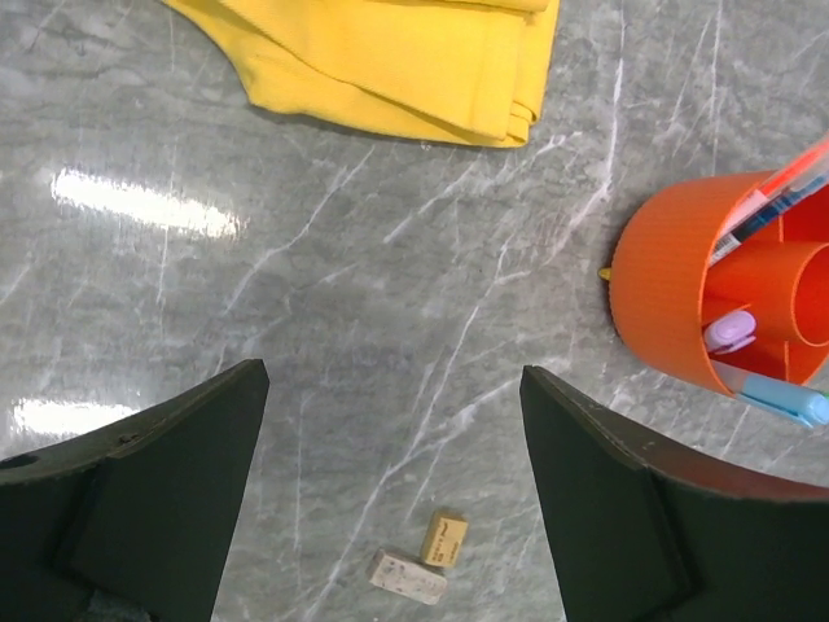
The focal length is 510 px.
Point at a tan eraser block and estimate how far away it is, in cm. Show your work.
Location: (395, 573)
Edge pixels: (401, 594), (414, 560)
Apparent size = √((414 - 401)² + (594 - 560)²) = 36 px
Actual size ≈ 2.3 cm
Depth = focal length × actual size / apparent size = 510 × 2.3 / 36 = 32.6 cm
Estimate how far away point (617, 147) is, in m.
0.375
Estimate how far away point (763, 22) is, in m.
0.420
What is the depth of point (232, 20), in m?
0.253
